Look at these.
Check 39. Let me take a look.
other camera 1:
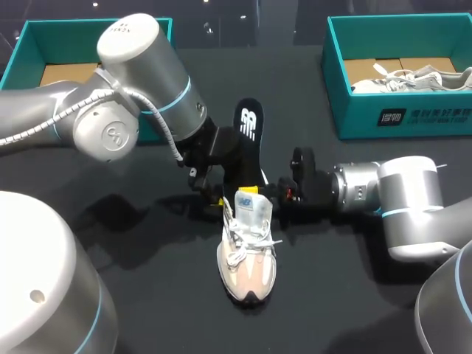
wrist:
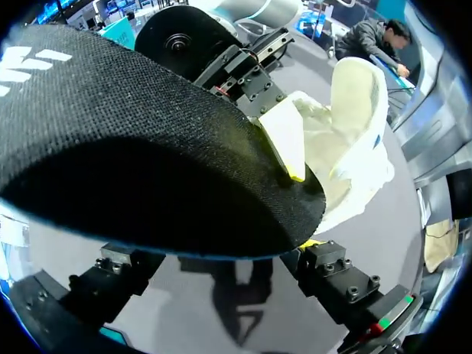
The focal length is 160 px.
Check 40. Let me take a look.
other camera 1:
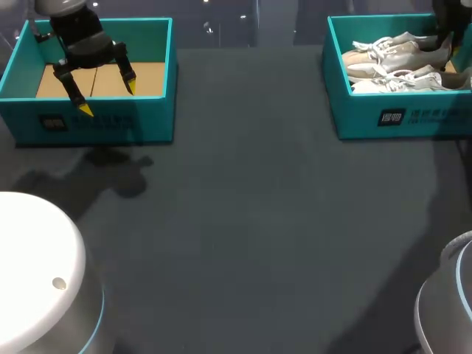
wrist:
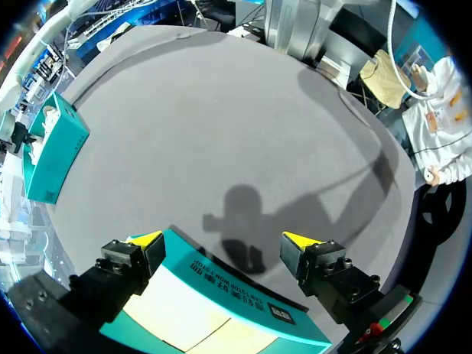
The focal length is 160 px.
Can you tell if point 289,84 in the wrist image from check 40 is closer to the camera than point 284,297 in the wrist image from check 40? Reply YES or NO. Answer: NO
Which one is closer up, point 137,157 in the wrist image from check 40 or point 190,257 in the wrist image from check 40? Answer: Point 190,257 in the wrist image from check 40 is nearer the lens.
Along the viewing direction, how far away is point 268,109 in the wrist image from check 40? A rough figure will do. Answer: That's 0.36m.
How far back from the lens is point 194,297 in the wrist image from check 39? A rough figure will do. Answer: It's 0.14m away.
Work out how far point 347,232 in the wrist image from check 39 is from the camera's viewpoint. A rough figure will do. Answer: Estimated at 0.17m.
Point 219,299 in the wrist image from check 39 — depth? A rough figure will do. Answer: It's roughly 0.14m from the lens.
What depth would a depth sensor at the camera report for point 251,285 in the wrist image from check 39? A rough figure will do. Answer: Around 0.15m.
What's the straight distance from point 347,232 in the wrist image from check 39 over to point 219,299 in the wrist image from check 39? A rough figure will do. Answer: I get 0.18m.
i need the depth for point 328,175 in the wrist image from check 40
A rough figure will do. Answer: 0.32m from the camera.
